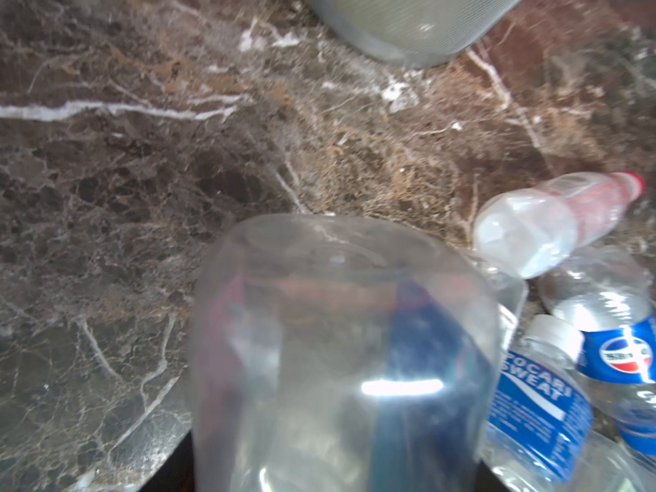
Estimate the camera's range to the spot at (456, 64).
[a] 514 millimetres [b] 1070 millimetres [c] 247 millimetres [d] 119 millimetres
c
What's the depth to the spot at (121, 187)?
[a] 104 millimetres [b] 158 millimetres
b
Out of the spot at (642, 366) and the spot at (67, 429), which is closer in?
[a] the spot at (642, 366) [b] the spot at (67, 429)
b
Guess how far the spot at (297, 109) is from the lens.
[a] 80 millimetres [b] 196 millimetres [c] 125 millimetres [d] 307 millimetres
b
